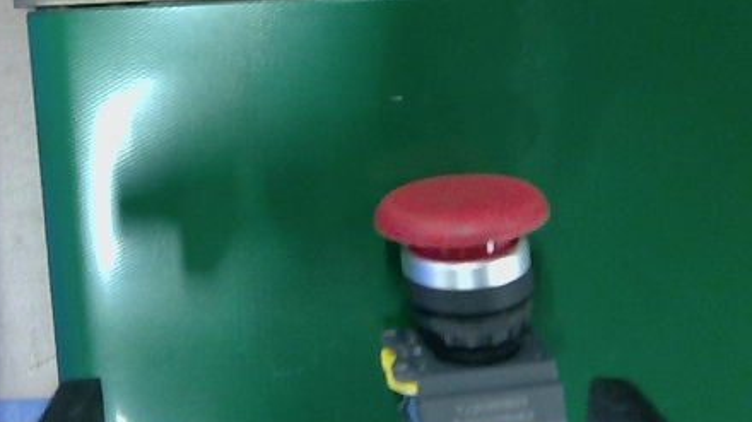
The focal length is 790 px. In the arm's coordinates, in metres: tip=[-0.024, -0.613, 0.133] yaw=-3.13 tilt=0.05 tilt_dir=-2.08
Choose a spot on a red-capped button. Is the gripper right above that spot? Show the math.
Red-capped button: at (445, 217)
Where the gripper would land: (337, 324)
Gap right in the picture ≈ 0.026 m
Gap up in the picture ≈ 0.029 m
Picture right, in the arm's axes = (cos(yaw), sin(yaw)) = (cos(-3.13), sin(-3.13)) = (-1.000, -0.012)
Picture up, in the arm's axes = (-sin(yaw), cos(yaw)) = (0.012, -1.000)
Move = gap right × picture right + gap up × picture up = 0.026 × (-1.000, -0.012) + 0.029 × (0.012, -1.000) = (-0.026, -0.029) m
Target = tip + move = (-0.024, -0.613) + (-0.026, -0.029) = (-0.050, -0.642) m
Distance to move = √((-0.026)² + (-0.029)²) = 0.039 m
Lined up (within 0.02 m)? 0.039 ≥ 0.02, so no
